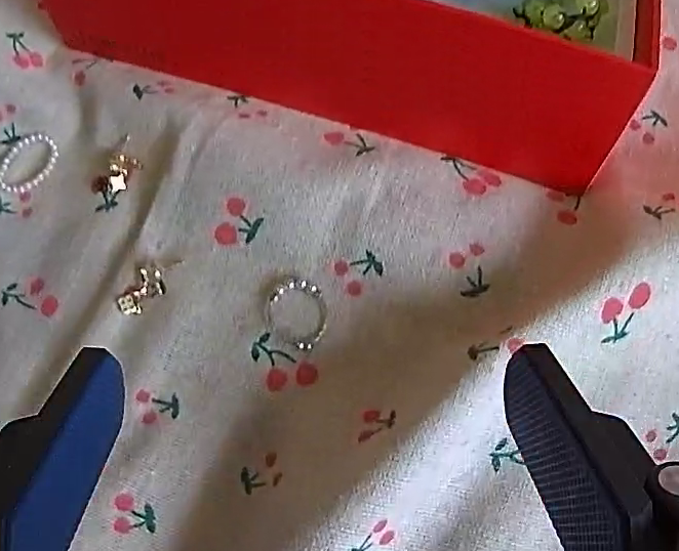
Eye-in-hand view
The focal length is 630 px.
- Tell me if the spot at pixel 402,468 is nearer to the camera than 300 mm. Reply YES or NO.
- YES
- In terms of depth, which comes first from the camera: the spot at pixel 605,57 or the spot at pixel 28,106? Answer in a sentence.
- Depth-wise, of the spot at pixel 605,57 and the spot at pixel 28,106, the nearer is the spot at pixel 605,57.
- Find the distance between the spot at pixel 678,265 and the camera. Answer in a sentence.
- Relative to the camera, the spot at pixel 678,265 sits at a depth of 145 mm.
- how far apart the spot at pixel 211,19 and the spot at pixel 28,106
Answer in a sentence.
- The straight-line distance between the spot at pixel 211,19 and the spot at pixel 28,106 is 77 mm.
- Give the depth of the spot at pixel 52,330 relative to the camera. Answer in a sentence.
- By my estimate, the spot at pixel 52,330 is 165 mm from the camera.
